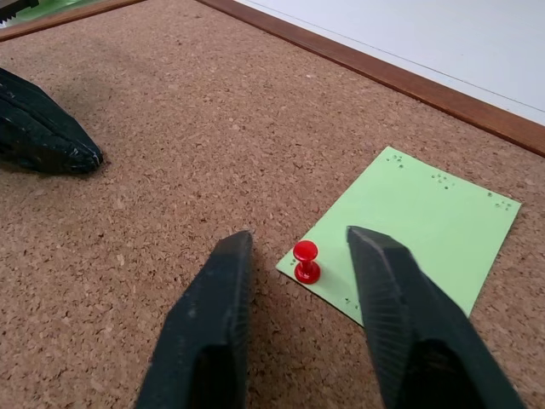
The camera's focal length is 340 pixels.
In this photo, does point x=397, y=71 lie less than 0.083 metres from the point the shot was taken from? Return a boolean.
false
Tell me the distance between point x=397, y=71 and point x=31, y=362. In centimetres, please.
about 20.3 centimetres
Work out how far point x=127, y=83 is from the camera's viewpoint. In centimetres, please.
about 18.7 centimetres
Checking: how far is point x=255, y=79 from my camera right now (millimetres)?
about 184 millimetres
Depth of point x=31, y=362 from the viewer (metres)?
about 0.090 metres
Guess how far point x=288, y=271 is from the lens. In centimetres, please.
about 10.5 centimetres
